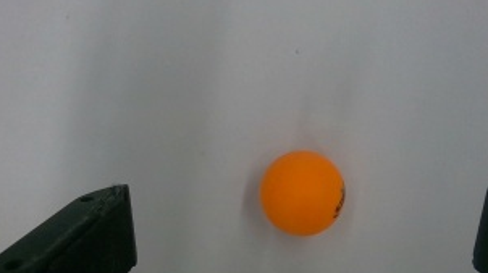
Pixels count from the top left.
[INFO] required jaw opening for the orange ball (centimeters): 3.7
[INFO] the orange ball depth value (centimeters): 15.4
